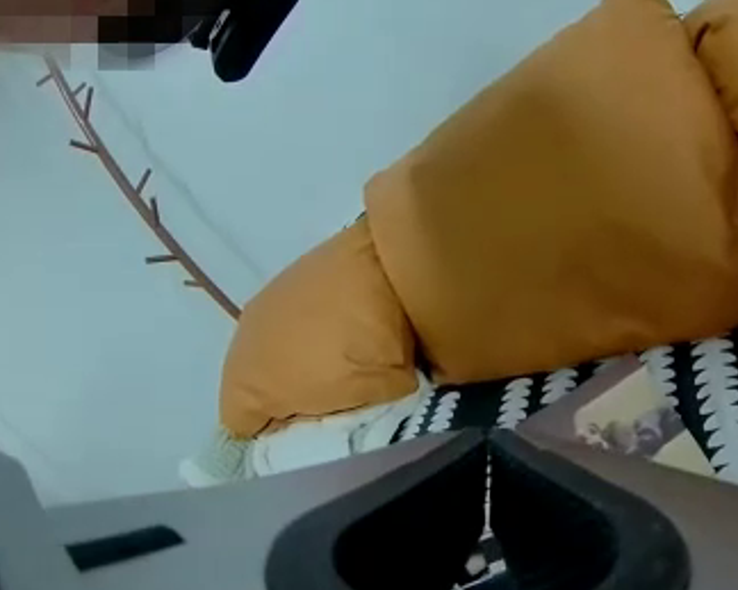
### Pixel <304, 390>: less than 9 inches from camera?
nope

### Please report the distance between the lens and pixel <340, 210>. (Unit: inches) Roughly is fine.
33 inches from the camera.

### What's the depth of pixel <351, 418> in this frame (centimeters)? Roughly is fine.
It's roughly 56 centimeters from the lens.

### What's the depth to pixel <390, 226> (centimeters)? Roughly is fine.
Looks like 50 centimeters.

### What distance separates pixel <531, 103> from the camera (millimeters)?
Looks like 281 millimeters.

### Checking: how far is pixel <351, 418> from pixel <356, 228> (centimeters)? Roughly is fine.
About 31 centimeters apart.

